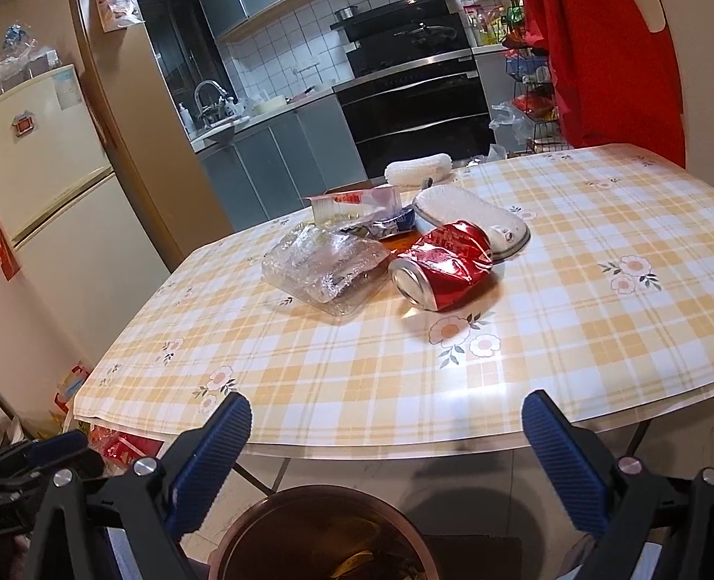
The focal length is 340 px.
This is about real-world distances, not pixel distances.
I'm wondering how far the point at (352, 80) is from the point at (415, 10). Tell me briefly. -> Around 0.78 metres, point to point.
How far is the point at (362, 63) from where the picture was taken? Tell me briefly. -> About 2.13 metres from the camera.
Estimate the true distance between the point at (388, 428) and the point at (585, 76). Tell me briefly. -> Roughly 0.72 metres in a straight line.
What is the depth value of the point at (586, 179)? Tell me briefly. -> The camera is 0.44 metres from the point at (586, 179).
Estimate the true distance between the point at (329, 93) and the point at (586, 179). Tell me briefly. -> 1.95 metres or so.
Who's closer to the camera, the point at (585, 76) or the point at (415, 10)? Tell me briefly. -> The point at (585, 76) is in front.
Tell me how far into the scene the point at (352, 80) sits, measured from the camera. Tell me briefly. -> 1.86 metres from the camera.
